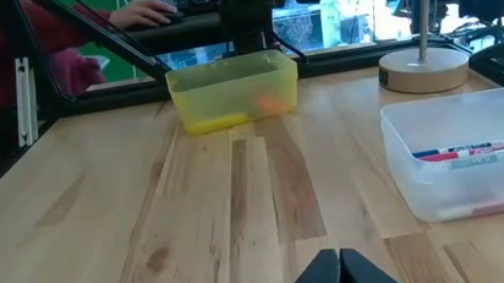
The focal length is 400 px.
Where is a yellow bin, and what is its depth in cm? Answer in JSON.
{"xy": [235, 91], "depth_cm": 55.3}
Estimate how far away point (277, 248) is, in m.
0.347
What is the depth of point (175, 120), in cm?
62.9
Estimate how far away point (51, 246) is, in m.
0.387
